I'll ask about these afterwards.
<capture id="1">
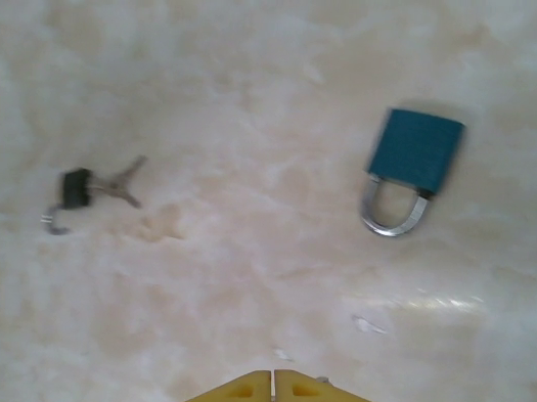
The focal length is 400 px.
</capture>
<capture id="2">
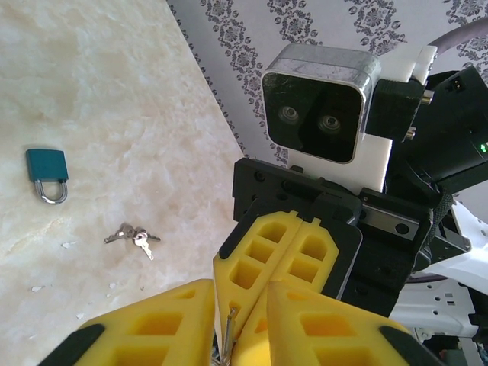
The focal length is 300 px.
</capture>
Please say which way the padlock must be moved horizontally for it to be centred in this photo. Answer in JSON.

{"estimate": "right"}

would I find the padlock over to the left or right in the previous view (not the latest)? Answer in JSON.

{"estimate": "right"}

